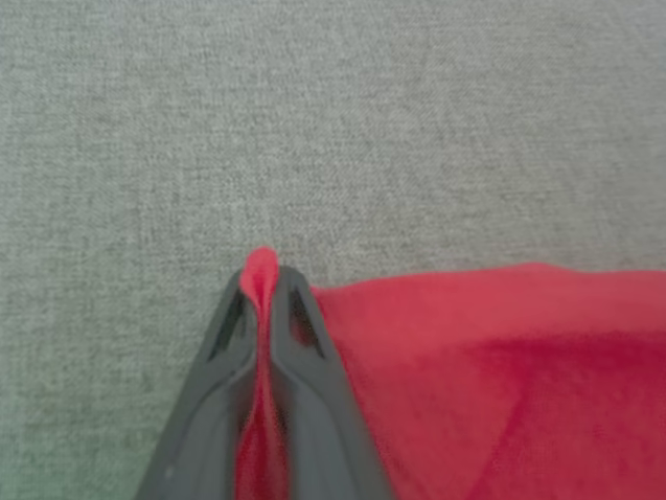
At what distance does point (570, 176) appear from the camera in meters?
0.141

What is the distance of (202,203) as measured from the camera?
0.111 meters

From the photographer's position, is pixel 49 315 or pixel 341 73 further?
pixel 341 73

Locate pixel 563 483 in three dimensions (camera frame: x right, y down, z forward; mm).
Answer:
(46, 47, 108)

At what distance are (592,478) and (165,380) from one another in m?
0.088

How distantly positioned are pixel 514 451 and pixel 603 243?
56mm

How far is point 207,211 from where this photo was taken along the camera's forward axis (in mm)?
110

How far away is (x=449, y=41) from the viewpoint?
0.155 metres

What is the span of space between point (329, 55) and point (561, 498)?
4.60 inches

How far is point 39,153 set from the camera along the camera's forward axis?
0.349ft

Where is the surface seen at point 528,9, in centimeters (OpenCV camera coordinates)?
(6.0, -7.4, 17.1)

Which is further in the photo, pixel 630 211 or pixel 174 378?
pixel 630 211

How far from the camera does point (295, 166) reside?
121 millimetres

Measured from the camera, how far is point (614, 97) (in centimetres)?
16.0

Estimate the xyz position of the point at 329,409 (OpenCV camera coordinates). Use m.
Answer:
(0.000, 0.024, 0.076)

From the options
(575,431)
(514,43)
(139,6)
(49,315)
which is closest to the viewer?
(49,315)

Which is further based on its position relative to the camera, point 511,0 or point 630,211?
point 511,0

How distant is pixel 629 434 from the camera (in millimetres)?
116

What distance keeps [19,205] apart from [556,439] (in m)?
0.122

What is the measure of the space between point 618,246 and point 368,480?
0.098 meters

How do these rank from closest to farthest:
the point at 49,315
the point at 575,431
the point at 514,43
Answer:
1. the point at 49,315
2. the point at 575,431
3. the point at 514,43

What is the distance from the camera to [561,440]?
112 mm

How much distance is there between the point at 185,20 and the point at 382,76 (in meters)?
0.054
